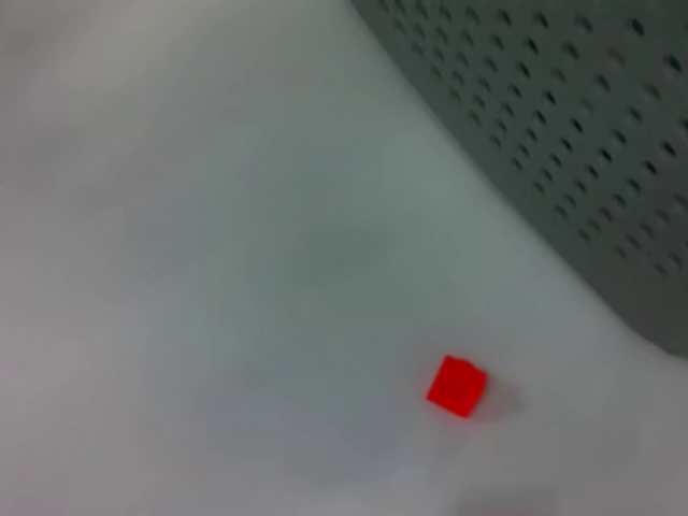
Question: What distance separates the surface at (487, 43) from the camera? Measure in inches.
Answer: 7.1 inches

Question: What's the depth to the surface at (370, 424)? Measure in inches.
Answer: 9.2 inches

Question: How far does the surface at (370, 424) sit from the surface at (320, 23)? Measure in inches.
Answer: 6.5 inches

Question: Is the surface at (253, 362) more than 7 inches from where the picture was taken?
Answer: Yes

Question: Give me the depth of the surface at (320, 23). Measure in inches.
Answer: 10.9 inches

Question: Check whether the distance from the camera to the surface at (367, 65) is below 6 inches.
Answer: No

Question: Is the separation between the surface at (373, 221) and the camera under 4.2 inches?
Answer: No

